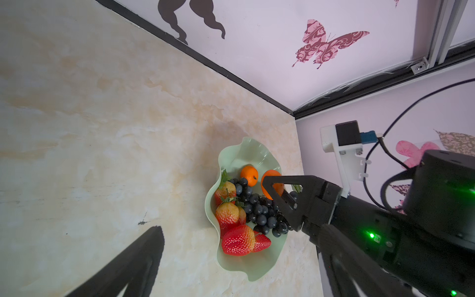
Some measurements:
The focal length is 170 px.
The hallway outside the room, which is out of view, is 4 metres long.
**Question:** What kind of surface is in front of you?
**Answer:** It is a beige, marble-patterned surface.

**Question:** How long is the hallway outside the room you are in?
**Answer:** 4 metres

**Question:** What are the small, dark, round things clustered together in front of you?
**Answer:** Dark grapes

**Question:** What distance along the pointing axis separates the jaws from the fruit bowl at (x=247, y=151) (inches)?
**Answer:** about 10 inches

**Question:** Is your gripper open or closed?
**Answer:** My gripper is open, with its dark fingers spread apart.

